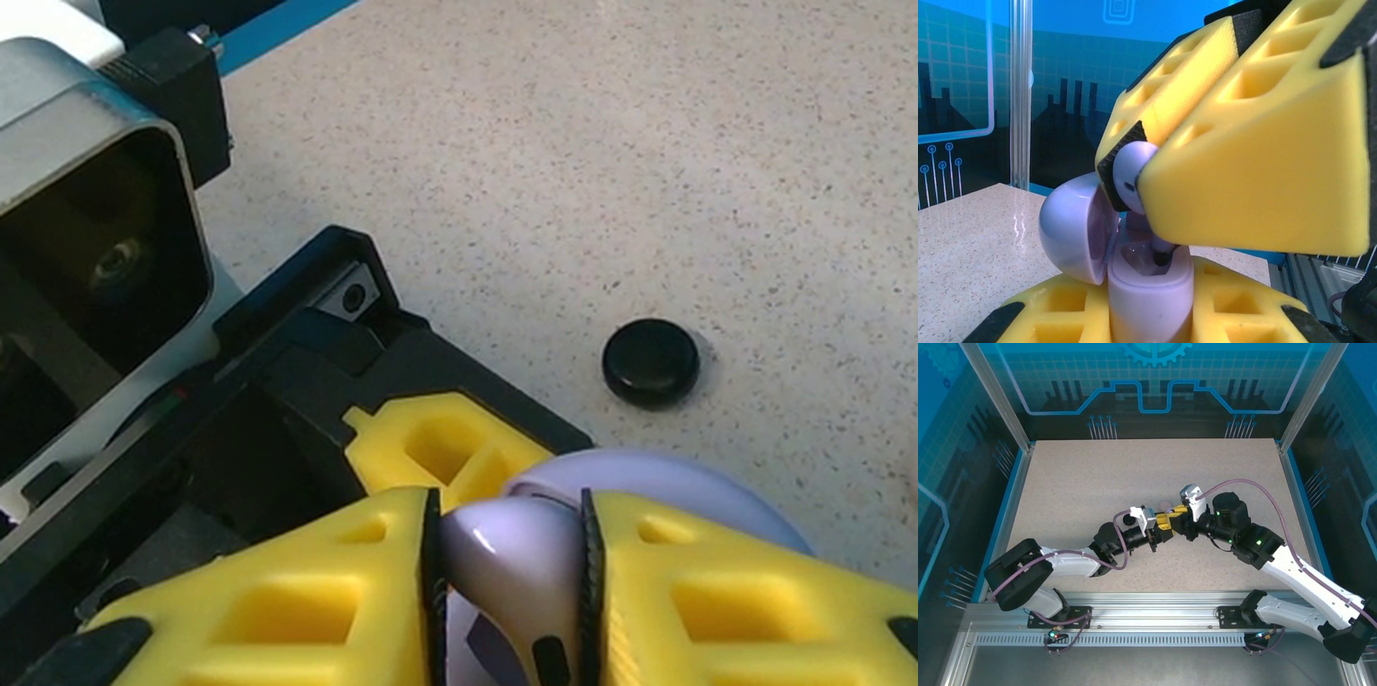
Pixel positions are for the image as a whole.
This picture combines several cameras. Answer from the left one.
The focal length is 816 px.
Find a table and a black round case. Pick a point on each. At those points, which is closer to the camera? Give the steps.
Table: pixel (832, 101), depth ≈ 53.0 cm
Black round case: pixel (649, 362), depth ≈ 40.6 cm
Depths: 40.6 < 53.0
Closer: black round case
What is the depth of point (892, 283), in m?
0.432
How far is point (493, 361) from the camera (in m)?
0.446
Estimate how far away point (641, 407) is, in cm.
41.0
